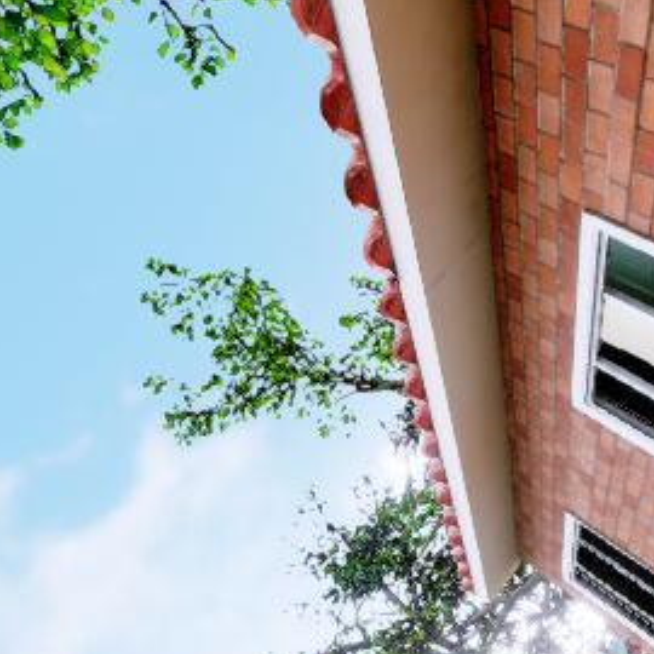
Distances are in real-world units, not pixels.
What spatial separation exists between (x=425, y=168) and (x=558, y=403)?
257cm

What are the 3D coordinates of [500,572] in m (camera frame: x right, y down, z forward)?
(2.03, 2.81, 8.91)

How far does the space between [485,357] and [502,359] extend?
12.7 inches

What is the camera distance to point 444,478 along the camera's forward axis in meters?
6.81

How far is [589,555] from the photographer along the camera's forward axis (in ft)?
26.1

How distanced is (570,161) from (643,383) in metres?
1.70

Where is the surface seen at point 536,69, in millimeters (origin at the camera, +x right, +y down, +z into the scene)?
(926, -1132, 3304)

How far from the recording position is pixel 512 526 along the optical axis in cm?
829

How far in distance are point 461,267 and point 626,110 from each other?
1511mm

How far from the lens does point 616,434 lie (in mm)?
5230

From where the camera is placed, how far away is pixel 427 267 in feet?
13.6

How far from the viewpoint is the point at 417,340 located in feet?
15.9

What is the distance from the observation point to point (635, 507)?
5860mm

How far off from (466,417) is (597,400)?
964 mm

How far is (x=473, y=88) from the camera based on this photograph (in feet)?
11.9

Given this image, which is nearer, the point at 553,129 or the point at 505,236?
the point at 553,129

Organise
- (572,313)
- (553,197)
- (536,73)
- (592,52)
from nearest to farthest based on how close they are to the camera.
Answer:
(592,52) < (536,73) < (553,197) < (572,313)

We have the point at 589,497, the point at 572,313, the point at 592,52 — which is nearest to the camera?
the point at 592,52

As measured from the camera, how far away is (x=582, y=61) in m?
3.09

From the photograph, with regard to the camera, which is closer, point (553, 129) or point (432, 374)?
point (553, 129)

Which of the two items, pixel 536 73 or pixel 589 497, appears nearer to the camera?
pixel 536 73

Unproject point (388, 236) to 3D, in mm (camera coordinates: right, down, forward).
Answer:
(342, -487, 4071)

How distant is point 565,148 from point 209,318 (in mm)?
11700
